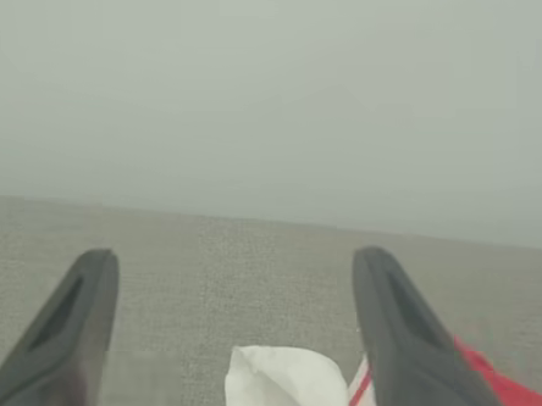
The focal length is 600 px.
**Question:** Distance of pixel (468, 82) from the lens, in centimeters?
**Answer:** Looks like 61.0 cm.

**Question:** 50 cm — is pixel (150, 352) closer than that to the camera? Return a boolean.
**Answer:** True

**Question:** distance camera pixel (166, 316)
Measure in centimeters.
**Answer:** Depth: 35.1 cm.

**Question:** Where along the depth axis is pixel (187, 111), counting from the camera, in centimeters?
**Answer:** 62.4 cm from the camera.

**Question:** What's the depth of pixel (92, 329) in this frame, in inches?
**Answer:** 3.4 in, roughly.

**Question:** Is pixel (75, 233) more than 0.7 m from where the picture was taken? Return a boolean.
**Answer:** False

